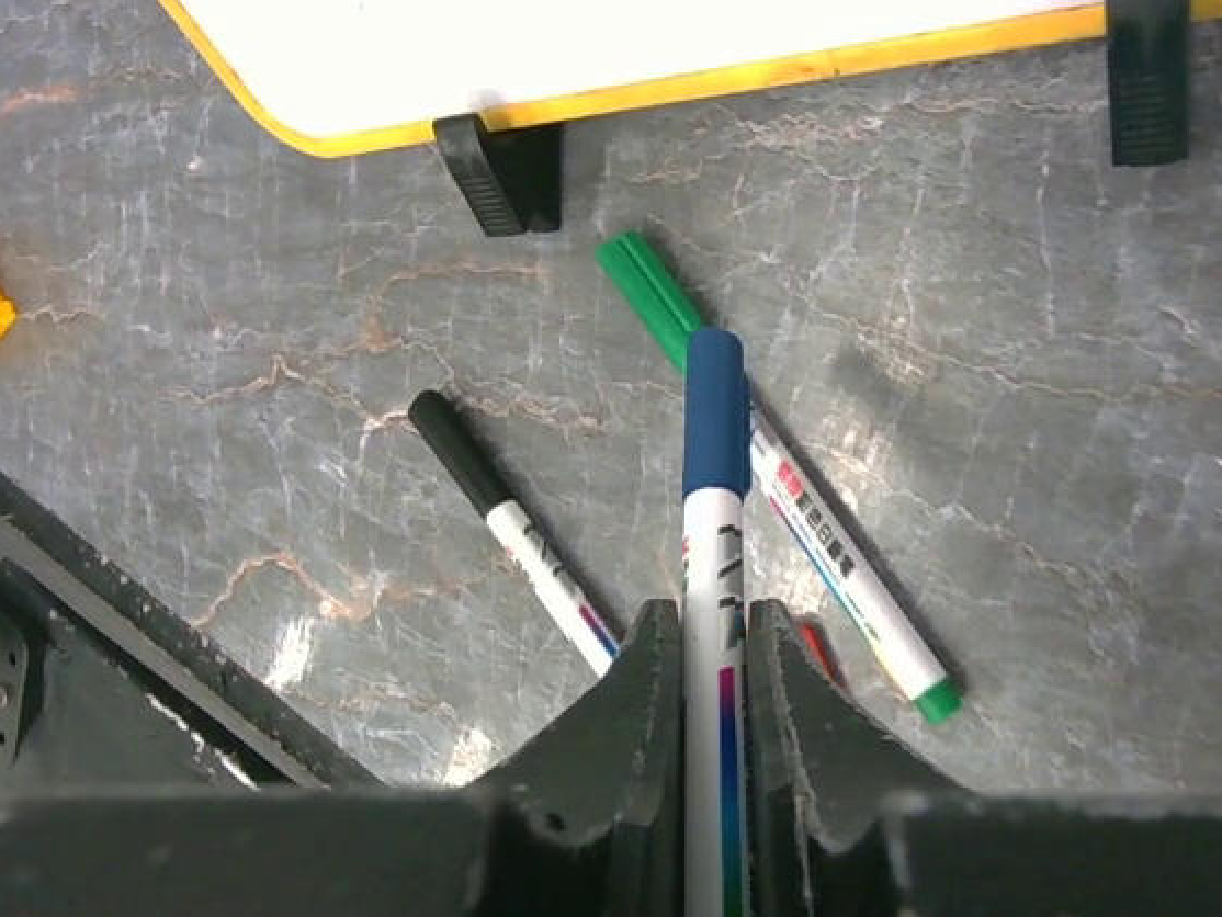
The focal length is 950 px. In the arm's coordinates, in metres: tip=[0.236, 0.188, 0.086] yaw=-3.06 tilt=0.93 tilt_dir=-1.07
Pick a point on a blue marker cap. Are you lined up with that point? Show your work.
Blue marker cap: pixel (711, 376)
Where the gripper would land, going straight down: (889, 564)
Error right in the picture ≈ -0.018 m
Error up in the picture ≈ 0.040 m
Picture right, in the arm's axes = (cos(yaw), sin(yaw)) = (cos(-3.06), sin(-3.06)) = (-0.997, -0.082)
Picture up, in the arm's axes = (-sin(yaw), cos(yaw)) = (0.082, -0.997)
Move = error right × picture right + error up × picture up = -0.018 × (-0.997, -0.082) + 0.040 × (0.082, -0.997) = (0.021, -0.038) m
Goal = tip + move = (0.236, 0.188) + (0.021, -0.038) = (0.257, 0.150) m
Distance to move = √(0.021² + (-0.038)²) = 0.043 m
Lined up (within 0.02 m)? 0.043 ≥ 0.02, so no
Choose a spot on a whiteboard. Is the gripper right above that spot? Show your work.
Whiteboard: pixel (349, 58)
Where the gripper would land, going straight down: (889, 564)
Error right in the picture ≈ -0.127 m
Error up in the picture ≈ 0.124 m
Picture right, in the arm's axes = (cos(yaw), sin(yaw)) = (cos(-3.06), sin(-3.06)) = (-0.997, -0.082)
Picture up, in the arm's axes = (-sin(yaw), cos(yaw)) = (0.082, -0.997)
Move = error right × picture right + error up × picture up = -0.127 × (-0.997, -0.082) + 0.124 × (0.082, -0.997) = (0.137, -0.113) m
Goal = tip + move = (0.236, 0.188) + (0.137, -0.113) = (0.373, 0.075) m
Distance to move = √(0.137² + (-0.113)²) = 0.178 m
Lined up (within 0.02 m)? 0.178 ≥ 0.02, so no
